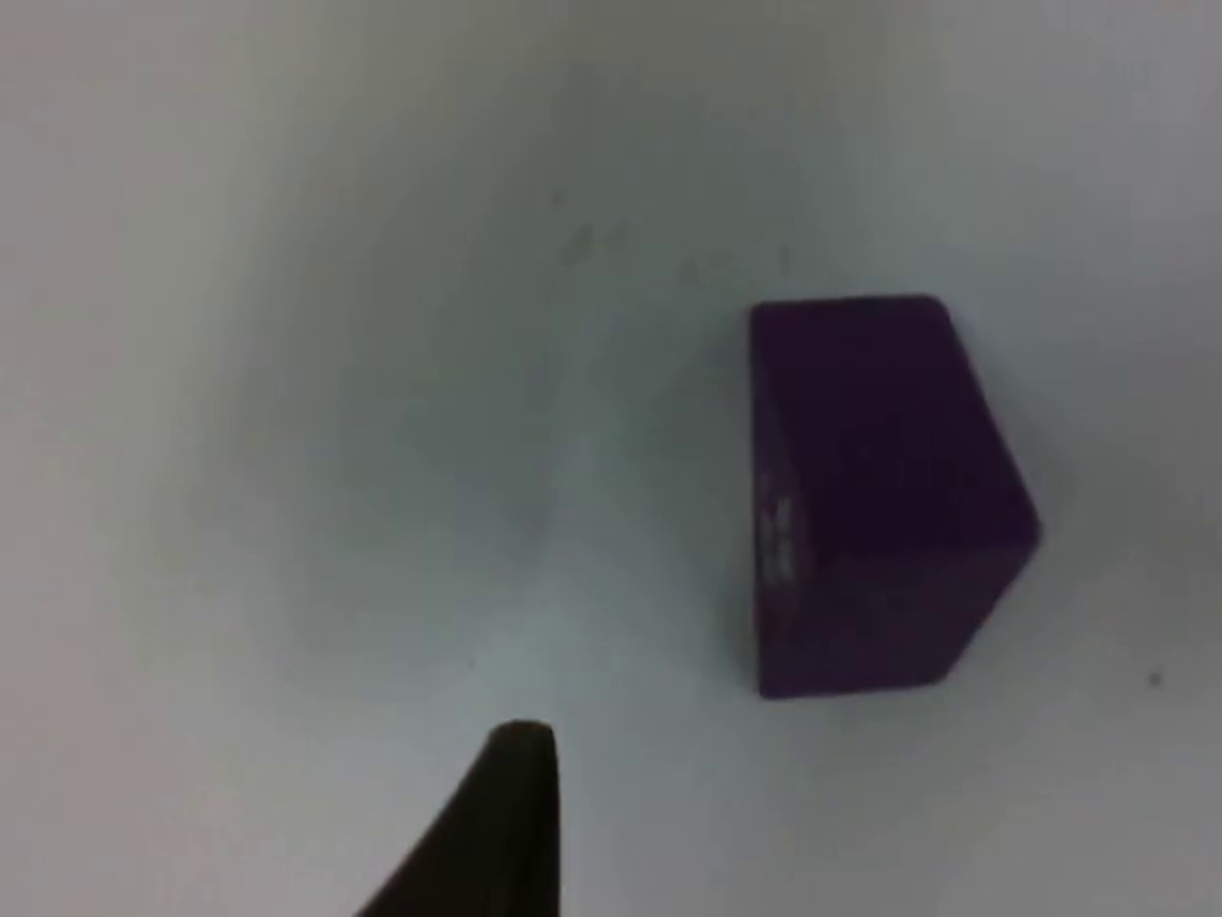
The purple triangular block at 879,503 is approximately 3.7 cm in width.
